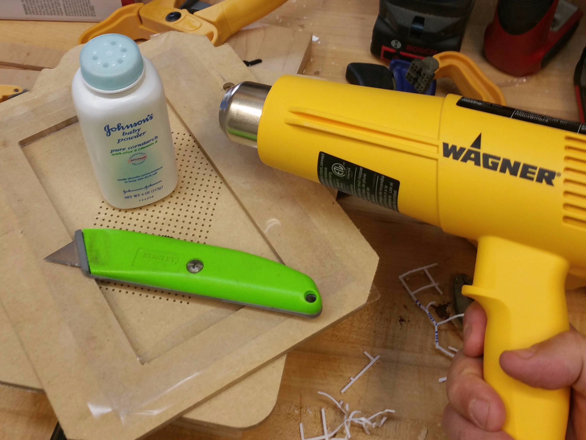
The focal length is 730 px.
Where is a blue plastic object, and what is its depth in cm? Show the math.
Position in the image: (110, 62)
Opposite edges: (79, 62), (142, 61)
Size in the image = √((142 − 79)² + (62 − 61)²) = 63 px
Physical size ≈ 3.7 cm
Distance = focal length × physical size ÷ size in the image = 730 × 3.7 ÷ 63 = 42.9 cm
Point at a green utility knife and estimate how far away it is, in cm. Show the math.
Position in the image: (190, 269)
Opposite edges: (47, 257), (319, 294)
Size in the image = √((319 − 47)² + (294 − 257)²) = 275 px
Physical size ≈ 17.0 cm
Distance = focal length × physical size ÷ size in the image = 730 × 17.0 ÷ 275 = 45.1 cm
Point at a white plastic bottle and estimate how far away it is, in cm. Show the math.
Position in the image: (124, 121)
Opposite edges: (104, 34), (144, 205)
Size in the image = √((144 − 104)² + (205 − 34)²) = 176 px
Physical size ≈ 10.5 cm
Distance = focal length × physical size ÷ size in the image = 730 × 10.5 ÷ 176 = 43.6 cm
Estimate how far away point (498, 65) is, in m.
0.656
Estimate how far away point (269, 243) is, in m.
0.484
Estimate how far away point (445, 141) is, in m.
0.438
